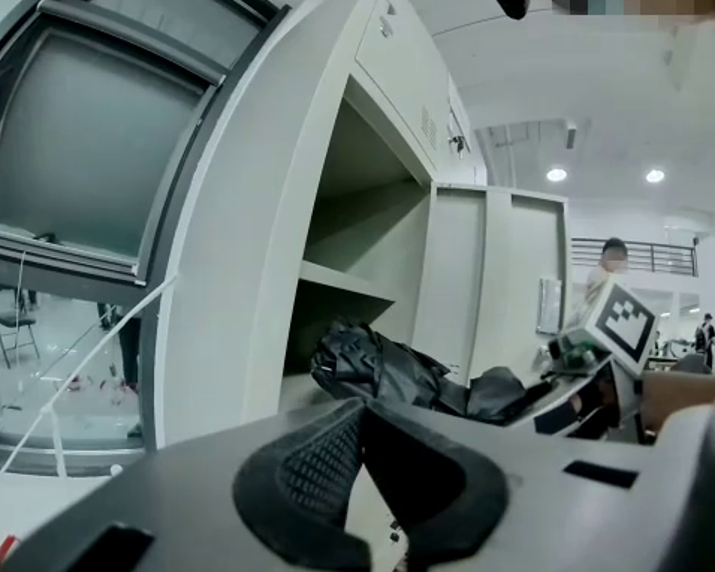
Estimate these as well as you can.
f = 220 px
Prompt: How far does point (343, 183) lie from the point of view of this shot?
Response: 489 millimetres

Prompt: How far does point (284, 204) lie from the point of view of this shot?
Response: 158 millimetres

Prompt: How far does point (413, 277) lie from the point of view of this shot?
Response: 399 millimetres

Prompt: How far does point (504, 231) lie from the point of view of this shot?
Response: 337 millimetres

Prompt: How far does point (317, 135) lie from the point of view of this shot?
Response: 174 millimetres

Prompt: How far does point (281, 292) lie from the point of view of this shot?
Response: 162 millimetres

